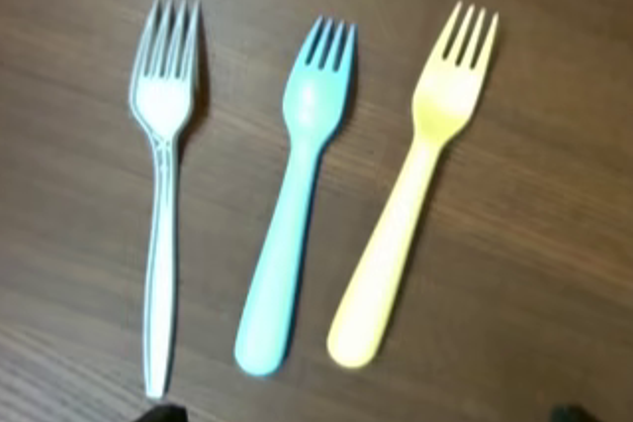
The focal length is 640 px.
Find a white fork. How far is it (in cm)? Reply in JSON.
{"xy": [165, 70], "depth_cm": 27.9}
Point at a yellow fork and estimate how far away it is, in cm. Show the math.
Position in the image: (446, 96)
Opposite edges: (349, 367), (474, 16)
Size in the image = √((474 - 349)² + (367 - 16)²) = 373 px
Real size ≈ 16.1 cm
Depth = focal length · real size / size in the image = 640 · 16.1 / 373 = 27.6 cm
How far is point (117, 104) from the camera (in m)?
0.291
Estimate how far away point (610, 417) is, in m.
0.278
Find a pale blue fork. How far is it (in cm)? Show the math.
Position in the image: (315, 100)
Opposite edges: (248, 373), (333, 21)
Size in the image = √((333 - 248)² + (373 - 21)²) = 362 px
Real size ≈ 16.0 cm
Depth = focal length · real size / size in the image = 640 · 16.0 / 362 = 28.3 cm
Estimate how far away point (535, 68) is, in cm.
27.3
